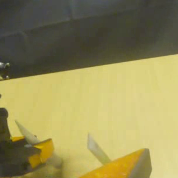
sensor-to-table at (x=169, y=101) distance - 46 cm
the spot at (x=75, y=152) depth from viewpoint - 43 cm
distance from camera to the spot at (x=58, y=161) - 42 cm
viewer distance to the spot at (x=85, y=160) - 40 cm
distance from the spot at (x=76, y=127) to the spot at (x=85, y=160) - 12 cm
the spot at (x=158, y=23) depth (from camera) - 74 cm
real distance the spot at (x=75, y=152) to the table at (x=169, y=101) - 29 cm
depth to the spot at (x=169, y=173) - 30 cm
